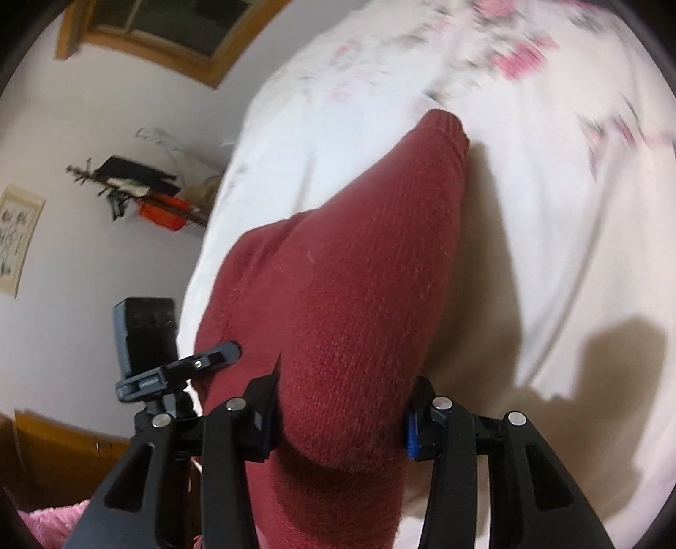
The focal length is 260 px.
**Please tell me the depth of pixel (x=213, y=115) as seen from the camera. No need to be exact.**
~1709 mm

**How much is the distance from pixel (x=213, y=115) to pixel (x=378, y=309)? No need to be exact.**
~2475 mm

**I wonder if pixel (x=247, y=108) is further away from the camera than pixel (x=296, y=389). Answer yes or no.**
Yes

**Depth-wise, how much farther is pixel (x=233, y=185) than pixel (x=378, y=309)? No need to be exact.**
~720 mm

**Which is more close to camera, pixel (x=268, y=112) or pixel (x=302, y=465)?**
Pixel (x=302, y=465)

